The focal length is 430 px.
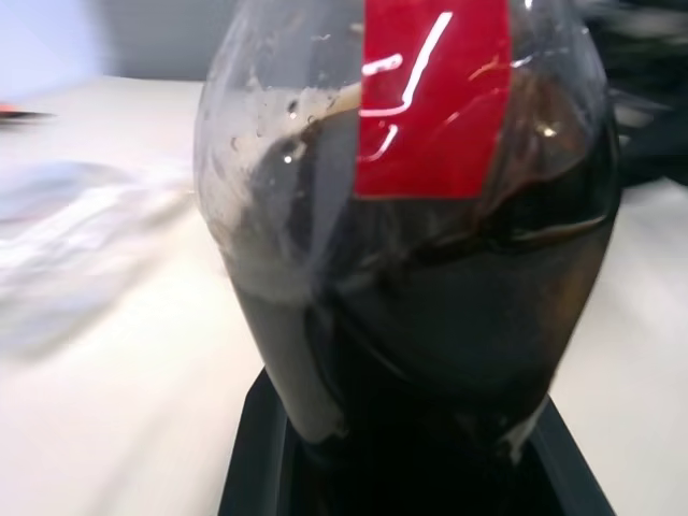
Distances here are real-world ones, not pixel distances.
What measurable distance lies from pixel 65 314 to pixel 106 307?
2.1 cm

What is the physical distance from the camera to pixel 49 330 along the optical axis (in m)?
0.210

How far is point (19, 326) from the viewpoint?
212 mm

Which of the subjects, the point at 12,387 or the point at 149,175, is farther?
the point at 149,175

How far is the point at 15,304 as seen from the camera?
225 mm

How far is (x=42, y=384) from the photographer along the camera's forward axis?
182 millimetres

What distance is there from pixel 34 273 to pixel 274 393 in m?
0.250

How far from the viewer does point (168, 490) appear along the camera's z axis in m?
0.144

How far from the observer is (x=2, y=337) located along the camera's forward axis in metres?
0.206

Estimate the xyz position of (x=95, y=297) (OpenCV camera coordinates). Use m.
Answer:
(-0.137, 0.021, 0.230)

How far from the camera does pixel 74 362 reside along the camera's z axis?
7.57 inches

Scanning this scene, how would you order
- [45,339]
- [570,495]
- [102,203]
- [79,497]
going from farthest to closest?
[102,203] > [45,339] > [79,497] > [570,495]

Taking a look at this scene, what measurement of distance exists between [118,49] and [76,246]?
0.704 metres

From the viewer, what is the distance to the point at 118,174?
367mm

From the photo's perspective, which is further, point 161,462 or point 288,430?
point 161,462

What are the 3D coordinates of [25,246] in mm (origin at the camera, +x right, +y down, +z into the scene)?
(-208, -8, 272)

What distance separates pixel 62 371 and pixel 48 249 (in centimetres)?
11.6
